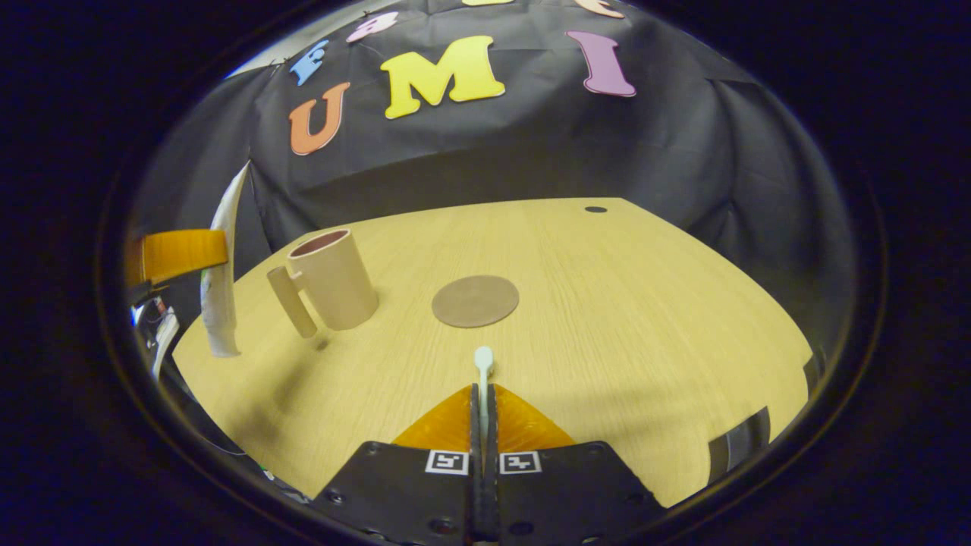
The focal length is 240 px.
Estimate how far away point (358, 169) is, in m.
0.600
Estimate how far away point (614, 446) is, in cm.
9.5
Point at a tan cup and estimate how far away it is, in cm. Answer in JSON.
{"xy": [328, 275], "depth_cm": 18.9}
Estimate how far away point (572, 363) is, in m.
0.161
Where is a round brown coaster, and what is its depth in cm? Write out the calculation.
Position in the image: (476, 300)
Opposite edges: (432, 309), (517, 292)
Apparent span = √((517 − 432)² + (309 − 292)²) = 87 px
Physical span ≈ 8.9 cm
Depth = focal length × physical span / apparent span = 240 × 8.9 / 87 = 24.6 cm
